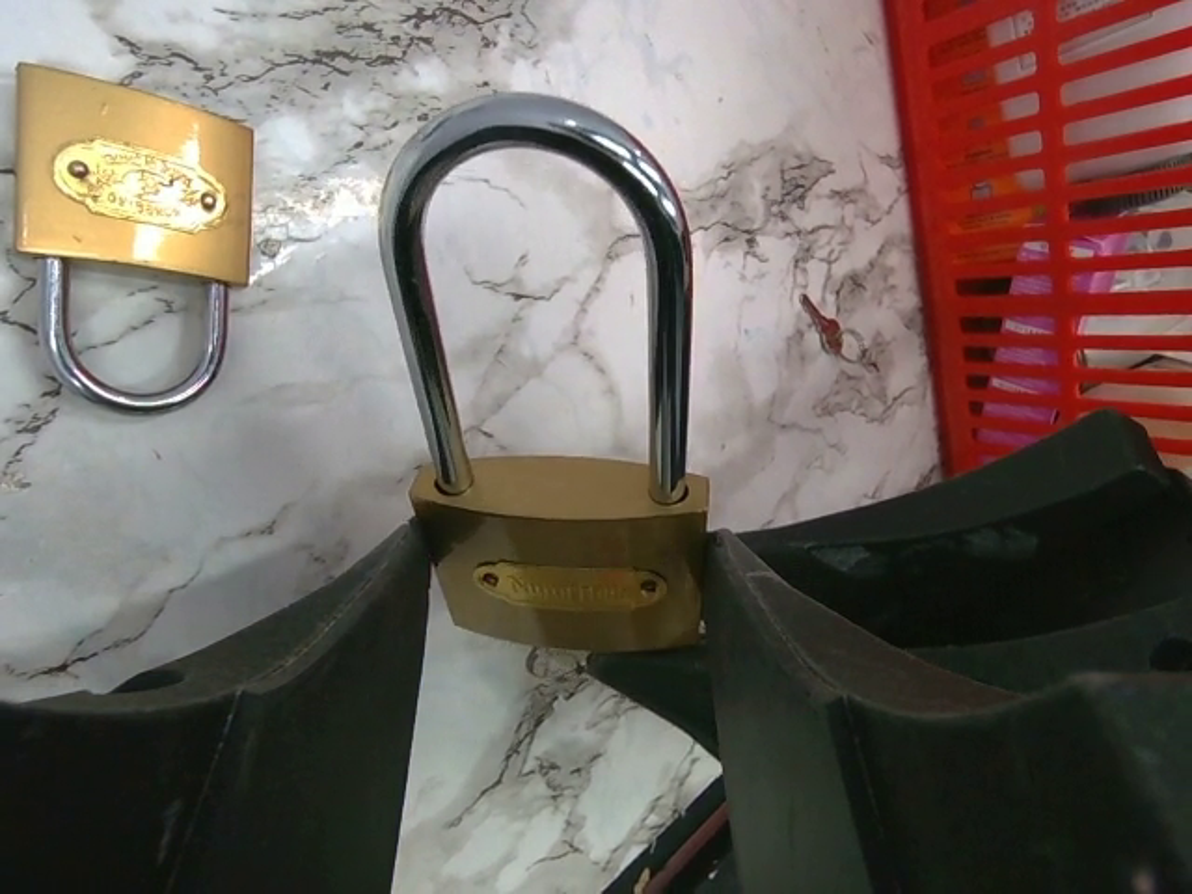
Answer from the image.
the brass padlock located at <561, 550> camera depth (cm) = 13.9
required jaw opening for the brass padlock located at <561, 550> (cm) = 4.7
